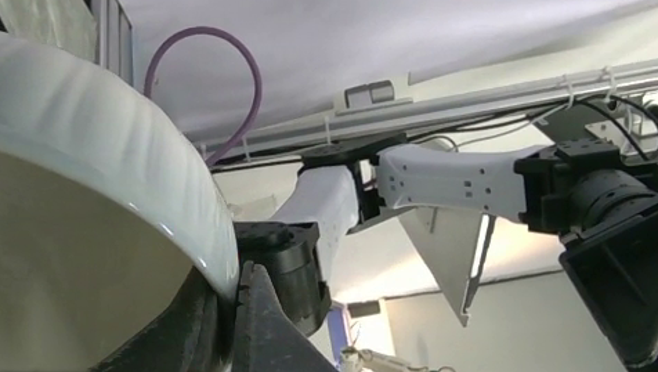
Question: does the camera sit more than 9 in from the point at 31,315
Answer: No

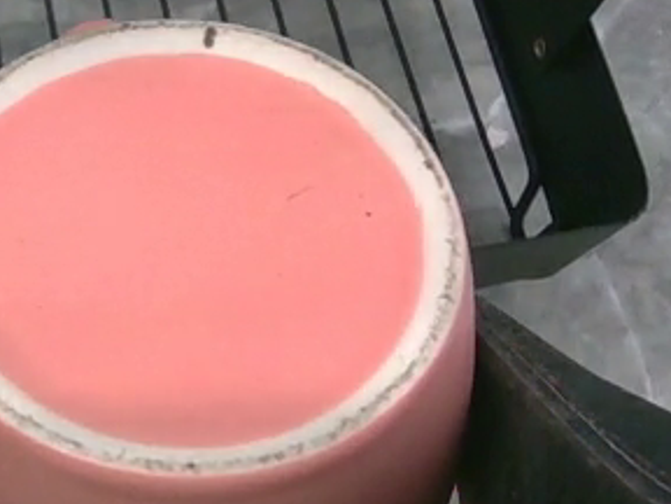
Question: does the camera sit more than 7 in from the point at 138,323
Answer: No

